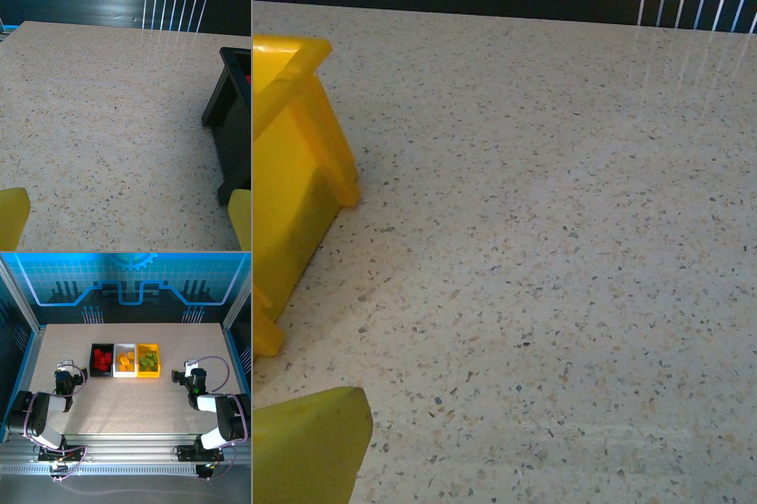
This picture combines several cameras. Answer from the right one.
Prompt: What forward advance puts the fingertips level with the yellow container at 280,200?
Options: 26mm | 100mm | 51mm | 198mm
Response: 100mm

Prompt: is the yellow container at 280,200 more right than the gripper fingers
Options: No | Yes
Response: No

